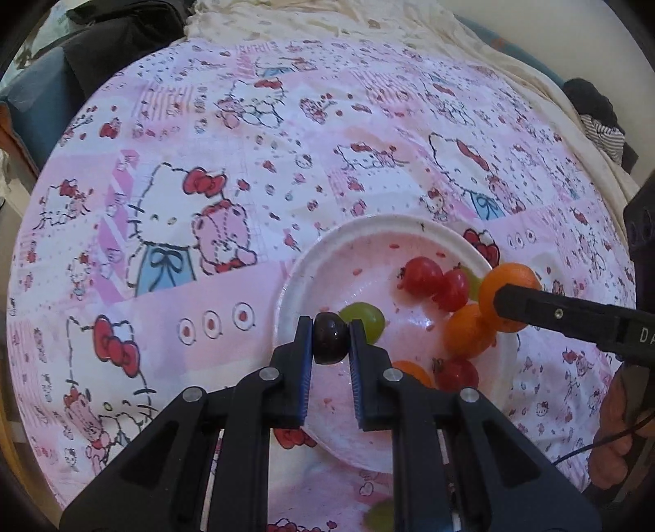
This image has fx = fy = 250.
What's the z-distance of point 275,63 from the camera? (Unit: cm) Digits only. Answer: 33.7
Give the depth of point 309,431 relative to the camera. (Unit: cm) Digits only. Answer: 12.2
Find the distance between point 498,306 and the camera. (Unit: cm) Digits only. Answer: 11.4
What distance separates point 495,209 from the camera? (Unit: cm) Digits only. Answer: 24.2
Compute the depth of point 182,269 in camera coordinates. (Unit: cm) Digits only. Answer: 16.0
Could you estimate how far point 290,345 is from the camera? (Unit: cm) Digits only. Answer: 9.6
At what distance from the camera does point 327,329 appear? (Unit: cm) Digits only. Answer: 11.0
Give an estimate of the distance between point 290,345 and point 182,269. (Unit: cm) Digits only. Answer: 11.4
